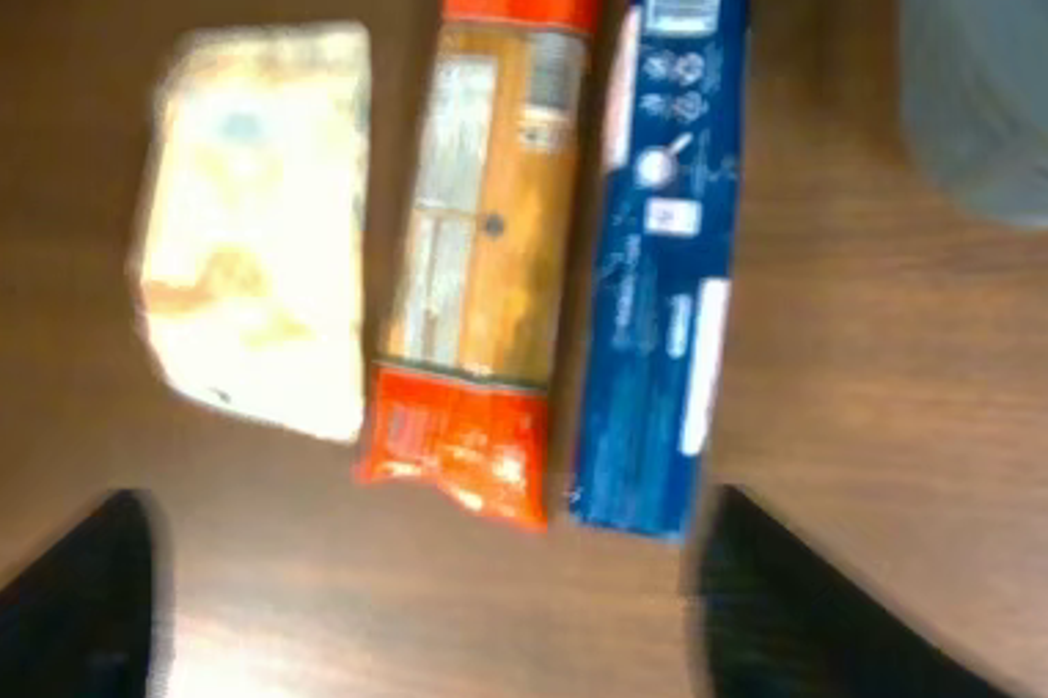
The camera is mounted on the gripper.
Which direction, left or right from the camera's perspective, does the orange-red packet seen at 468,347 travel if someone pushes it directly away from the beige pouch seen at 254,193? Right.
If the photo is rotated 180 degrees, on which side of the beige pouch seen at 254,193 does the orange-red packet seen at 468,347 appear, left or right? Left.
